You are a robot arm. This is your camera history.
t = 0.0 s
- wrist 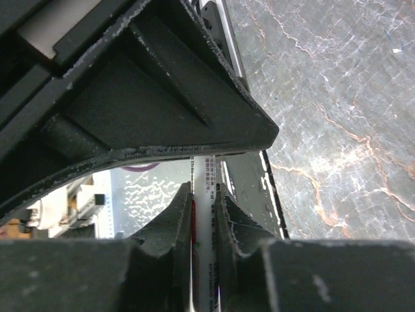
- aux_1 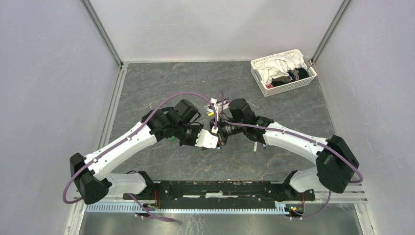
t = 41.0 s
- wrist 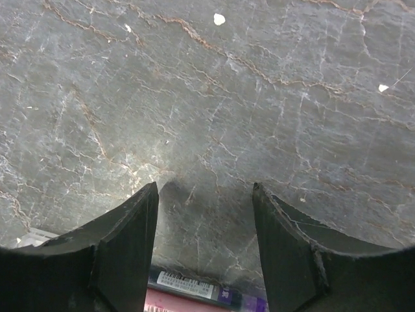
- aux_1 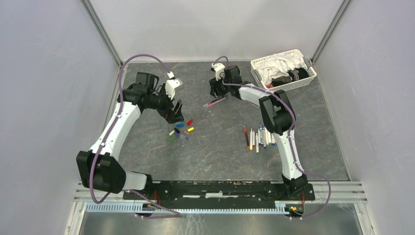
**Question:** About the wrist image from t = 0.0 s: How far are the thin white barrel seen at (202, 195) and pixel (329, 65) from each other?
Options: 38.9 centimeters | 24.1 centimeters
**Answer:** 24.1 centimeters

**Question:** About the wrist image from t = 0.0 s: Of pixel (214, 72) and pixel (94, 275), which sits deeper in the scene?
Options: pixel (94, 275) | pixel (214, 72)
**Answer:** pixel (214, 72)

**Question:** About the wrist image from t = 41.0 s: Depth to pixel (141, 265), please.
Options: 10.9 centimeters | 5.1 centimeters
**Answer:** 10.9 centimeters

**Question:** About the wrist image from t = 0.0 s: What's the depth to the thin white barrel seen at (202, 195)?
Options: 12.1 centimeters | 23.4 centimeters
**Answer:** 12.1 centimeters

